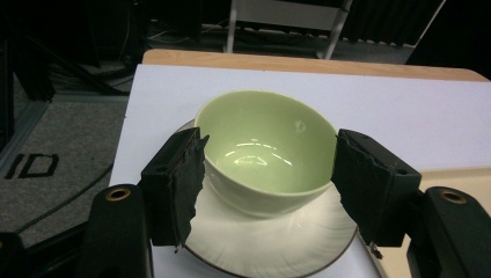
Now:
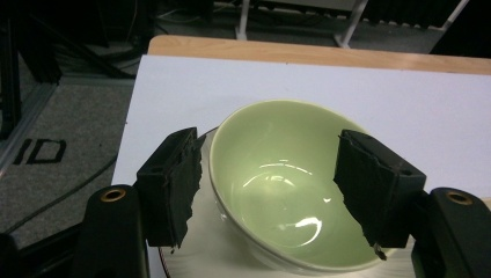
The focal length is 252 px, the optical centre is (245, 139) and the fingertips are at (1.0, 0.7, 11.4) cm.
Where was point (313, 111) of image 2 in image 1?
[282, 101]
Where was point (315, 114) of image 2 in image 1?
[284, 103]
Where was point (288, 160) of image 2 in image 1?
[259, 139]
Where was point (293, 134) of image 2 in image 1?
[263, 118]
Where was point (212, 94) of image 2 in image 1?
[198, 95]
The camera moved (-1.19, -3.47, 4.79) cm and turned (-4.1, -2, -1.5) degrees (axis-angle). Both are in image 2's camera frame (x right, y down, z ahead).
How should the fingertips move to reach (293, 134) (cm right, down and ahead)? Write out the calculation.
Same point in image 1: (263, 118)
Lens distortion: small
Corrected for the turn = (263, 118) rotated by (4.1, 2, 1.5) degrees = (273, 100)
Disparity in y = 100 - 134 = -34 px
Pixels from centre = 100 - 139 = -39 px
Depth = (focal length × move down - pixels from centre × move ahead) / disparity = (252 × (-3.47) - (-39) × 4.79) / (-34) = (-874.44 - (-186.81)) / (-34) = -687.63 / (-34) = 20.2 cm
Right of the camera = (x - centre x) × depth / focal length = (293 - 245) × 20.2 / 252 = 3.8 cm
Down from the camera = (y - centre y) × depth / focal length = (134 - 139) × 20.2 / 252 = -0.4 cm
From the fingertips = (right, down, depth) - fingertips = (3.8, -0.4, 20.2) - (1.0, 0.7, 11.4) = (2.8, -1.1, 8.8) cm
Would the fingertips close on that exact spot? no
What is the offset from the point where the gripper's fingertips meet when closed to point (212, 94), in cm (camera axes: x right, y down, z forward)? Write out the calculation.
Same point in image 1: (198, 95)
Lens distortion: small
Corrected for the turn = (198, 95) rotated by (4.1, 2, 1.5) degrees = (208, 75)
Disparity in y = 75 - 94 = -19 px
Pixels from centre = 75 - 139 = -64 px
Depth = (focal length × move down - pixels from centre × move ahead) / disparity = (252 × (-3.47) - (-64) × 4.79) / (-19) = (-874.44 - (-306.56)) / (-19) = -567.88 / (-19) = 29.9 cm
Right of the camera = (x - centre x) × depth / focal length = (212 - 245) × 29.9 / 252 = -3.9 cm
Down from the camera = (y - centre y) × depth / focal length = (94 - 139) × 29.9 / 252 = -5.3 cm
From the fingertips = (right, down, depth) - fingertips = (-3.9, -5.3, 29.9) - (1.0, 0.7, 11.4) = (-4.9, -6.0, 18.5) cm
Would the fingertips close on that exact spot? no
